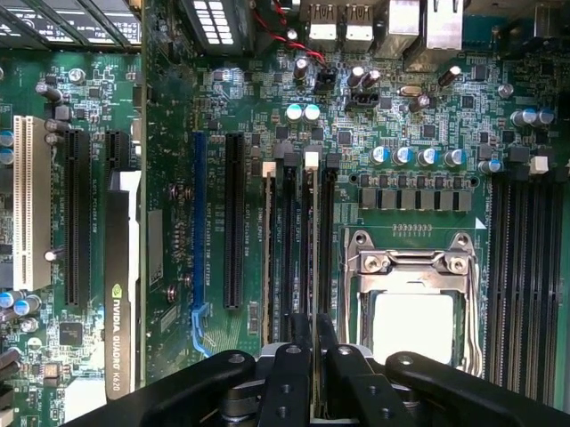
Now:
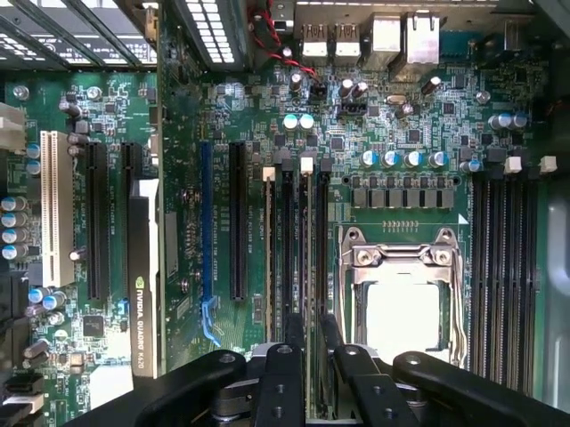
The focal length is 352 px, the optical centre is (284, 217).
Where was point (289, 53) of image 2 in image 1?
[294, 36]
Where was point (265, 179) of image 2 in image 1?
[265, 175]
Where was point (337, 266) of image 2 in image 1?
[342, 272]
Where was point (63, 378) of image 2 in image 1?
[36, 391]
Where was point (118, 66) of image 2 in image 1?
[103, 46]
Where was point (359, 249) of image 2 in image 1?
[366, 254]
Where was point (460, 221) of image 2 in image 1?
[478, 226]
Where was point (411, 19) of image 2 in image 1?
out of view
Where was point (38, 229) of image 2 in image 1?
[11, 226]
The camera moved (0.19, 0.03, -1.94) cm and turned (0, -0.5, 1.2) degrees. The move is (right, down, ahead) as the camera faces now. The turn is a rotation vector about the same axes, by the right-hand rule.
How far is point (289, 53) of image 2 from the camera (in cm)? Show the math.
In image 1: (294, 36)
Lens distortion: small
Without the rotation = (294, 36) rotated by (0, 0.5, -1.2) degrees = (293, 36)
Shift in y = 36 − 53 = -17 px
Pixels from centre = 36 − 217 = -181 px
Depth = (focal length × move down − pixels from centre × move ahead) / shift = (352 × 0.03 − (-181) × (-1.94)) / (-17) = (10.56 − 351.14) / (-17) = -340.58 / (-17) = 20.0 cm
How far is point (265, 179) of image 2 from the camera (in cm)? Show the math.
In image 1: (265, 175)
Lens distortion: small
Without the rotation = (265, 175) rotated by (0, 0.5, -1.2) degrees = (267, 175)
Shift in y = 175 − 179 = -4 px, too small to triangulate
Depth by eye ≈ 18.6 cm
